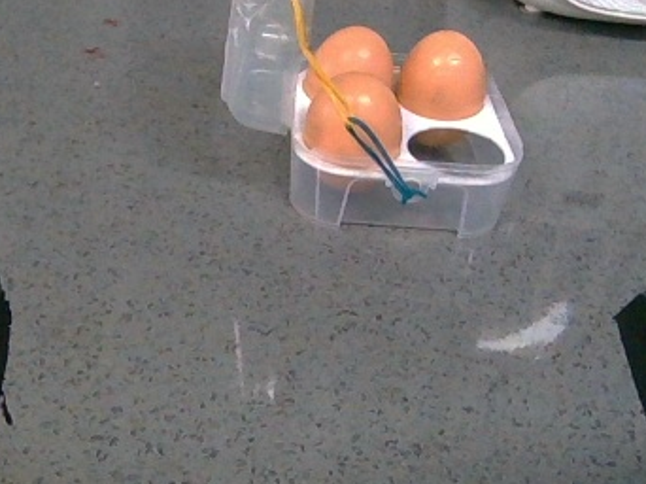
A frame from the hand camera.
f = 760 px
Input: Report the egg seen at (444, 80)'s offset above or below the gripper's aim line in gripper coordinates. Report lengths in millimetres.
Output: Shift 78 mm down.
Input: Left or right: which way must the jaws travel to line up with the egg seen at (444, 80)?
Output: My answer: right.
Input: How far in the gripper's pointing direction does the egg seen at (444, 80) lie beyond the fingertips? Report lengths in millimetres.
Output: Looks like 236 mm.
